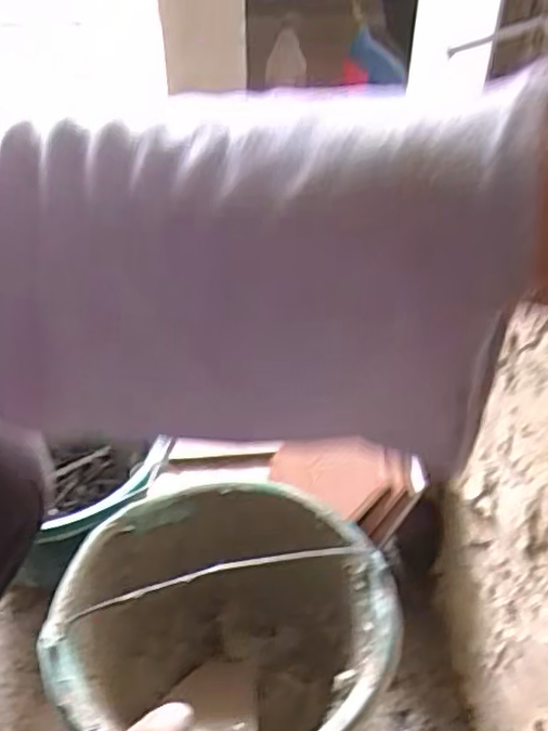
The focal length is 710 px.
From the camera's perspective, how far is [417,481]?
619mm

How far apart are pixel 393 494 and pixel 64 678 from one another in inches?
12.77

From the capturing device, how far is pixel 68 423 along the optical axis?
235 millimetres

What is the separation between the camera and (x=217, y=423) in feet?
0.75

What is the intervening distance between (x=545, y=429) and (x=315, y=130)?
332 millimetres

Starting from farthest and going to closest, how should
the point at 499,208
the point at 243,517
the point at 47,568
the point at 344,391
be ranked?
the point at 47,568
the point at 243,517
the point at 344,391
the point at 499,208

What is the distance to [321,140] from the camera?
0.559 feet

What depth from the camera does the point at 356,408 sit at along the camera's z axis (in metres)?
0.21

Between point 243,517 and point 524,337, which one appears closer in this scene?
point 524,337

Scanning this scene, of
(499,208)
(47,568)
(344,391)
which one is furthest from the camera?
(47,568)

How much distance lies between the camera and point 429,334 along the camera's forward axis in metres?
0.19

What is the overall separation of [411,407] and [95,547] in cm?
45.4

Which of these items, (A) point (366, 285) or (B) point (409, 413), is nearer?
(A) point (366, 285)

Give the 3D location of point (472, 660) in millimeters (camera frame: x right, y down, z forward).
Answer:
(173, 256, 592)

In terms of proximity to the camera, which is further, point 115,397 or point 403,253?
point 115,397

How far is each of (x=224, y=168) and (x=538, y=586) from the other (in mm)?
394

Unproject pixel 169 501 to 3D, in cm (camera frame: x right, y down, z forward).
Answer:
(-9.6, 12.6, 63.5)

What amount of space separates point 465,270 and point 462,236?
11 mm

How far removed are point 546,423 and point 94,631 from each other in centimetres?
39.0

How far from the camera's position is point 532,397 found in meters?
0.48

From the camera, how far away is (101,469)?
2.655 ft

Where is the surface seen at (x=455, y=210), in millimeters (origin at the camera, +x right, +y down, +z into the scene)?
(39, -32, 160)

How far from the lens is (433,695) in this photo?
26.05 inches
